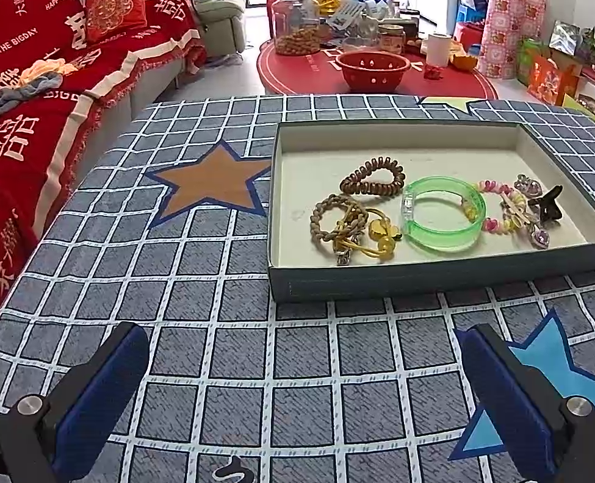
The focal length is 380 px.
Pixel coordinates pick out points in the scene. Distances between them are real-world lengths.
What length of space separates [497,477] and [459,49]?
1240mm

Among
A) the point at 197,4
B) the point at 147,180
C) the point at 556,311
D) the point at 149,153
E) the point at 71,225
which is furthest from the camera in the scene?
the point at 197,4

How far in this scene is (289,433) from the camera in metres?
0.187

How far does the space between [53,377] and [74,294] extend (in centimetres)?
7.6

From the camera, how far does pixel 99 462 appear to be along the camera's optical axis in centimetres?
16.9

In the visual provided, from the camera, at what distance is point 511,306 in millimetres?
237

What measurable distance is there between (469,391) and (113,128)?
137.1 centimetres

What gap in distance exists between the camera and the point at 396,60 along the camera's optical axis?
2.777 feet

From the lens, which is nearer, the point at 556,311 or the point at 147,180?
the point at 556,311

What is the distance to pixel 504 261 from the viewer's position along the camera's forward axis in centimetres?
23.1

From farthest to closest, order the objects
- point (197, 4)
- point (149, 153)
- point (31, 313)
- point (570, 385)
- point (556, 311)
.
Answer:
point (197, 4) > point (149, 153) > point (31, 313) > point (556, 311) > point (570, 385)

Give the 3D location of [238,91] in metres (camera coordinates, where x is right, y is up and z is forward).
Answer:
(-0.343, 0.862, 2.040)

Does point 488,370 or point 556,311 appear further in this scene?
point 556,311

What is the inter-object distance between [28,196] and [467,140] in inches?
37.13

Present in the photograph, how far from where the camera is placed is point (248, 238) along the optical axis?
0.306m

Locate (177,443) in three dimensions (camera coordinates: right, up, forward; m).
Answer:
(-0.067, -0.114, 0.182)

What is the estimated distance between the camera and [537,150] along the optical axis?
34.9cm

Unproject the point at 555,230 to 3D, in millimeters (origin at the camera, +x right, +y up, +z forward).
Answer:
(236, 6, 287)

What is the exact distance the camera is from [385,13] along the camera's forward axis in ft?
3.871

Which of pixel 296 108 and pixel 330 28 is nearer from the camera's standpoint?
pixel 296 108

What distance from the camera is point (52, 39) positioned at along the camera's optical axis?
4.596 feet

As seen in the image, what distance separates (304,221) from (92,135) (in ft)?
3.400

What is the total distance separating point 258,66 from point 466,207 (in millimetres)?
939
